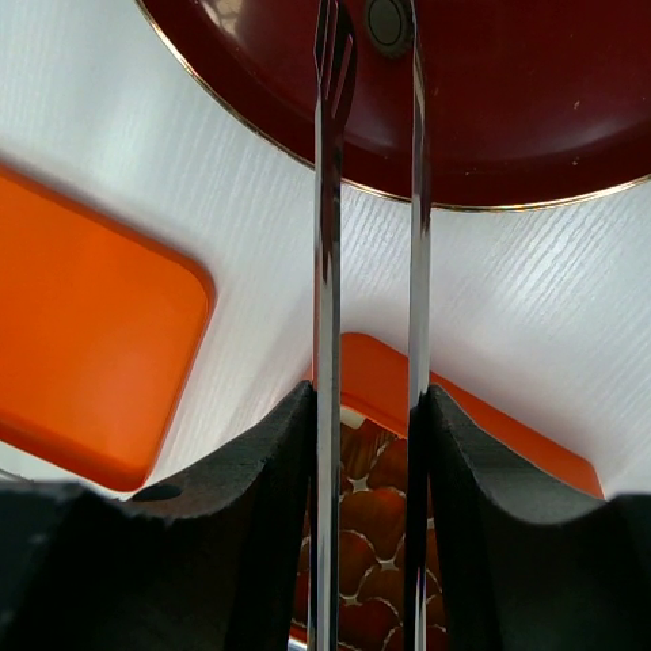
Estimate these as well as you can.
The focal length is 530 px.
1. Reading the camera's view from left to right, is the gripper reached before the orange lid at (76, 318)?
no
2. If the right half of the photo were blacked out, could you still see the orange lid?
yes
3. Suppose the lens faces north horizontally: is the red plate at (568, 101) more to the east or west of the image centre?
east
